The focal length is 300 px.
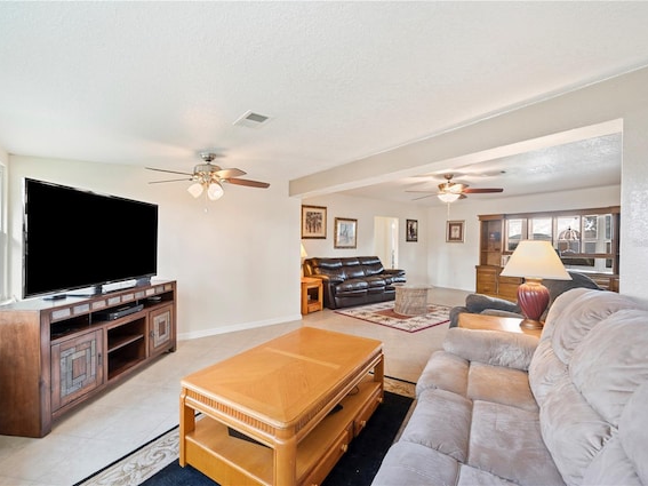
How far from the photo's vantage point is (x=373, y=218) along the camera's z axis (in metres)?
7.86

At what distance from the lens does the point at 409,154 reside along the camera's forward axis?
309 cm

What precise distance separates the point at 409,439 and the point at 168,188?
12.7ft

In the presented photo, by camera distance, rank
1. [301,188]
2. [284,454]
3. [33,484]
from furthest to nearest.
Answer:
[301,188], [33,484], [284,454]

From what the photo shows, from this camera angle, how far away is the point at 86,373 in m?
2.28

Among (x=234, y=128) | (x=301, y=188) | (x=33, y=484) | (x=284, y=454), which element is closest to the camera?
(x=284, y=454)

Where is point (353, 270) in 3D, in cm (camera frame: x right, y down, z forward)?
(62, 59, 659)

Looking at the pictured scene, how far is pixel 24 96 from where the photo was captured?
6.13 ft

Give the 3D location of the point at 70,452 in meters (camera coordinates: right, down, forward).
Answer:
(-1.61, 1.33, 1.82)

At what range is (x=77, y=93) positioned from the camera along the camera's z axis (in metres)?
1.86

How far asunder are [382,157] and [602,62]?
184cm

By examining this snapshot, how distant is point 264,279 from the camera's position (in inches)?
191

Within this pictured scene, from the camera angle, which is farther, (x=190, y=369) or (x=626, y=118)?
(x=190, y=369)

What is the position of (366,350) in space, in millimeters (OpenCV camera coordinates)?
(314, 818, 2321)

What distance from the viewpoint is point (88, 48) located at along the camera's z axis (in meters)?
1.44

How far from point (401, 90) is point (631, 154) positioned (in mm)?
1347

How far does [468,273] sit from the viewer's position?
26.7ft

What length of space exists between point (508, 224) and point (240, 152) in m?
6.47

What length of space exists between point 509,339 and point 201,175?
314 cm

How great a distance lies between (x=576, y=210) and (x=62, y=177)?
8426mm

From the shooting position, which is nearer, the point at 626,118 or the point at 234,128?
the point at 626,118

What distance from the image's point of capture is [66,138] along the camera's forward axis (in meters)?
2.63

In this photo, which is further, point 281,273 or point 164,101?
point 281,273
